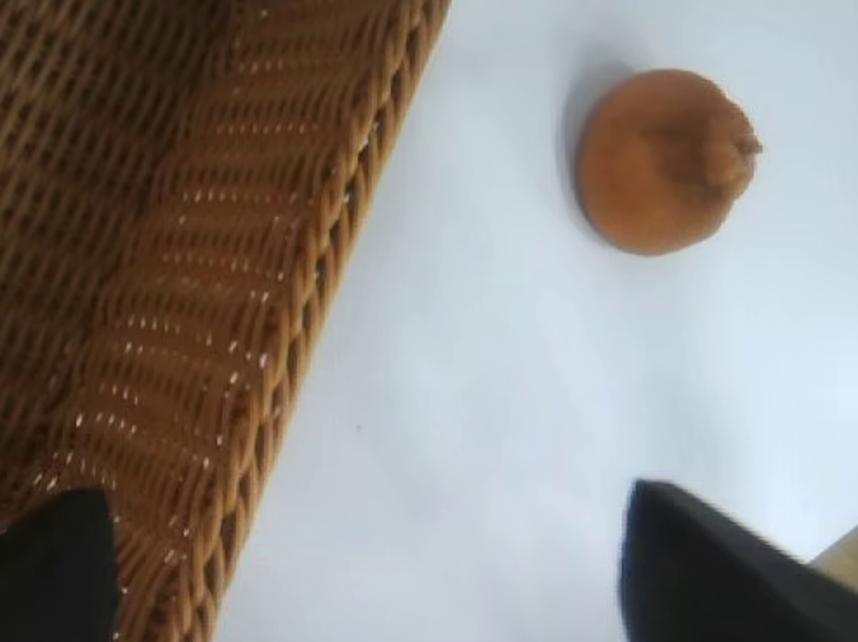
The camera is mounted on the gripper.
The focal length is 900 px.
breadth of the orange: 8.1 cm
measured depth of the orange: 41.9 cm
